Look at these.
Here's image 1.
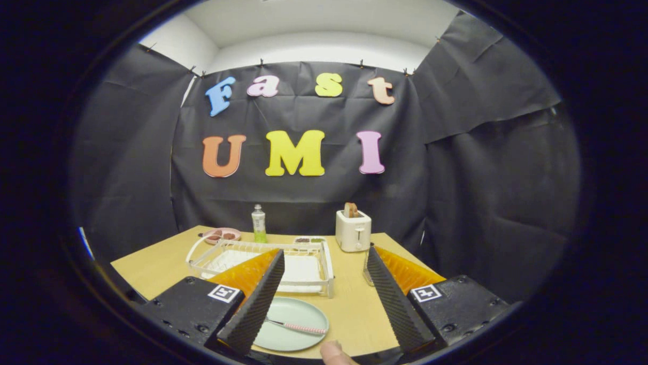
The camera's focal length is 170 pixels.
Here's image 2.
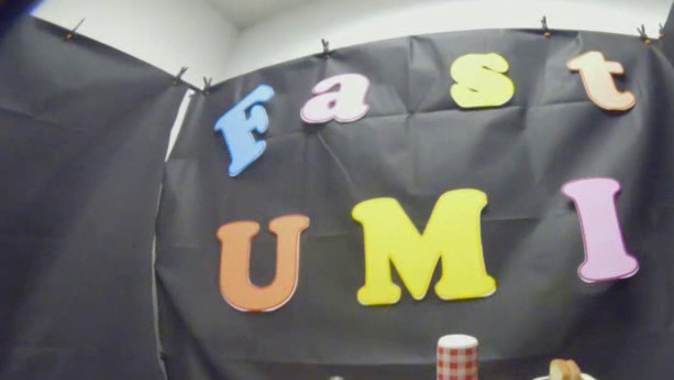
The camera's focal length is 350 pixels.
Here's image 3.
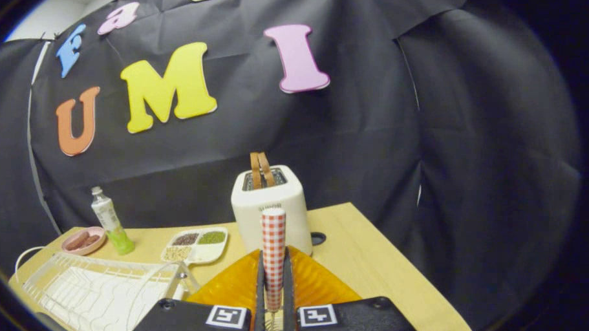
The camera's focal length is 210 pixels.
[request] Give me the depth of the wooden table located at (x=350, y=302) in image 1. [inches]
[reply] 12.5in.
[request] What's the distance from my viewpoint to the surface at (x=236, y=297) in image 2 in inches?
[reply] 38.0in.
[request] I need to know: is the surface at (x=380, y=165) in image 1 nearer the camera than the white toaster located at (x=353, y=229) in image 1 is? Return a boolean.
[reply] False
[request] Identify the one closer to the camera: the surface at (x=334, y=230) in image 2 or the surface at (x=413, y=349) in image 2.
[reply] The surface at (x=413, y=349) in image 2.
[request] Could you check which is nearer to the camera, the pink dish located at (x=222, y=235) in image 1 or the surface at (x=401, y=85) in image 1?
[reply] The pink dish located at (x=222, y=235) in image 1.
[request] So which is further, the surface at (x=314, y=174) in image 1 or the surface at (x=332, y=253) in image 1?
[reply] The surface at (x=314, y=174) in image 1.
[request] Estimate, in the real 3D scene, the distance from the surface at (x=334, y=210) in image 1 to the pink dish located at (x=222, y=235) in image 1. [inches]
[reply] 25.6in.
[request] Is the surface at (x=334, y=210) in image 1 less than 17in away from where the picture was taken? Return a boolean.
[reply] False
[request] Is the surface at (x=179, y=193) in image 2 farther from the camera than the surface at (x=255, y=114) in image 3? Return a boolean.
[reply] True
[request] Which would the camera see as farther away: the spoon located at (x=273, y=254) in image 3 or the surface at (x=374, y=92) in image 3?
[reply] The surface at (x=374, y=92) in image 3.
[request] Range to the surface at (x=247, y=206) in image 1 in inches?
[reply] 37.2in.
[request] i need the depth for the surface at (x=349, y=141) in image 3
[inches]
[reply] 26.1in.
